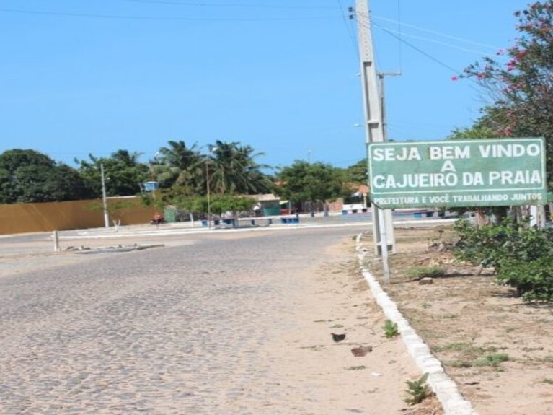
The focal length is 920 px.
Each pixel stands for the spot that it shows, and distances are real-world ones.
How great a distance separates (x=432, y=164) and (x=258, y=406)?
8110 millimetres

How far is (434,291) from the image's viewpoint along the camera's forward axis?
13384 millimetres

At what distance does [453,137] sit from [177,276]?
318 inches

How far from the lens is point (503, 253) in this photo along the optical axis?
12359mm

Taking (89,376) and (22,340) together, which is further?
(22,340)

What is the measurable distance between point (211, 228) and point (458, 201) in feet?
157

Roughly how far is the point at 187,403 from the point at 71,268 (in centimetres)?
1913

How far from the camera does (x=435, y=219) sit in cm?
5918

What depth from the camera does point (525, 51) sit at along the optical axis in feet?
48.4

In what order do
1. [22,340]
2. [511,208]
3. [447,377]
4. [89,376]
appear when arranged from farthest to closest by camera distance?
[511,208] > [22,340] > [89,376] > [447,377]

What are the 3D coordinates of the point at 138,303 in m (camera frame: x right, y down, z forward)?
(-2.15, 1.50, 14.50)

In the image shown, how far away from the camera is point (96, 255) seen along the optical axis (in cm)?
3305

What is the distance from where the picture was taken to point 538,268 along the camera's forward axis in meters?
10.6

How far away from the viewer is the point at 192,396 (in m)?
7.22

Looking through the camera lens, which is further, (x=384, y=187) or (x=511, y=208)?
(x=511, y=208)

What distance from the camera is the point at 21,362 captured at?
30.1ft

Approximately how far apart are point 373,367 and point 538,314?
9.10 ft

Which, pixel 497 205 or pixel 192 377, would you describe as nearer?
pixel 192 377

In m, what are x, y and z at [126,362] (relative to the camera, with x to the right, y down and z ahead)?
(-1.44, 1.49, 8.91)

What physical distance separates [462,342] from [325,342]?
1.85 m

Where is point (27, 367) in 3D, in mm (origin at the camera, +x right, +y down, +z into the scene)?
(-2369, 1520, 8889)

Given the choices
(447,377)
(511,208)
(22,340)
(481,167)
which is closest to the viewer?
(447,377)

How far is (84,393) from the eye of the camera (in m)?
7.47
